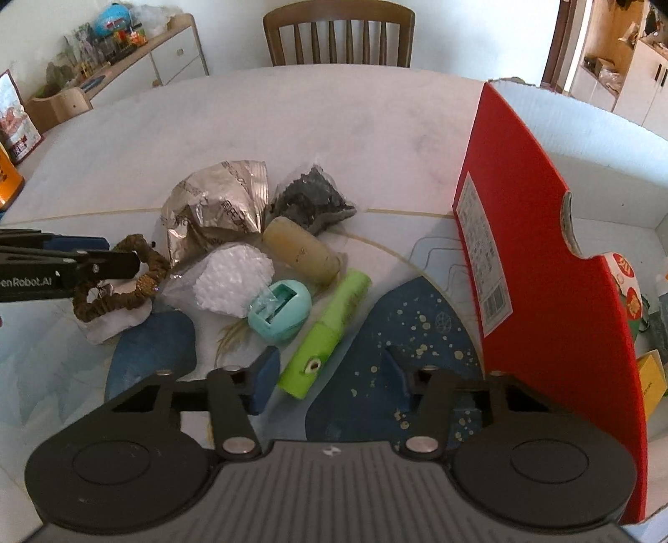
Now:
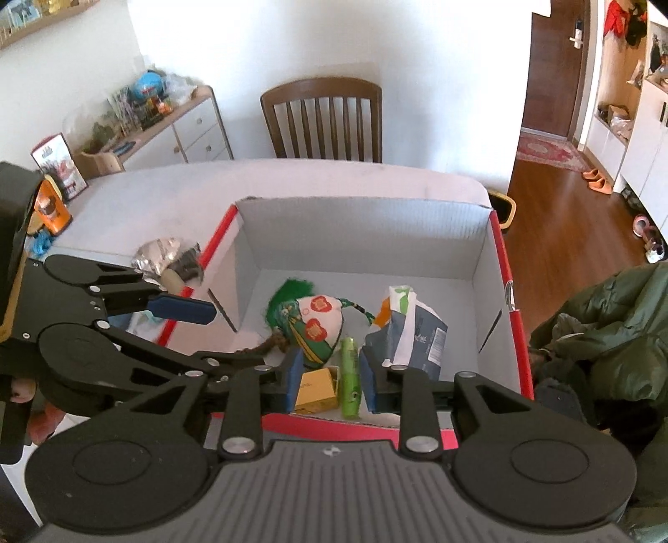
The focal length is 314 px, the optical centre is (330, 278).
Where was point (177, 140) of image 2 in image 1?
[156, 71]
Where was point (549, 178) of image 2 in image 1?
hidden
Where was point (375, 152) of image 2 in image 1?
hidden
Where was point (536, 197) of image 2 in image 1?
hidden
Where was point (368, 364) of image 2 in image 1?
on the gripper
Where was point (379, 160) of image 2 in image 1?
hidden
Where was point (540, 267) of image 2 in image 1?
hidden
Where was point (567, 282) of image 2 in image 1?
hidden
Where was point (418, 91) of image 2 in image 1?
[445, 22]
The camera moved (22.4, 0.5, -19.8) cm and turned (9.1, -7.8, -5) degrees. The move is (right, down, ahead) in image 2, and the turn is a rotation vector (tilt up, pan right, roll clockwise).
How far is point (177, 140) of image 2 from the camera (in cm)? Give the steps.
Same point in image 1: (156, 71)
Lens distortion: too large to triangulate
Depth by eye ≈ 100.8 cm
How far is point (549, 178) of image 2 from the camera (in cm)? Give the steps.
Same point in image 1: hidden, so can't triangulate
Depth by eye ≈ 171.3 cm
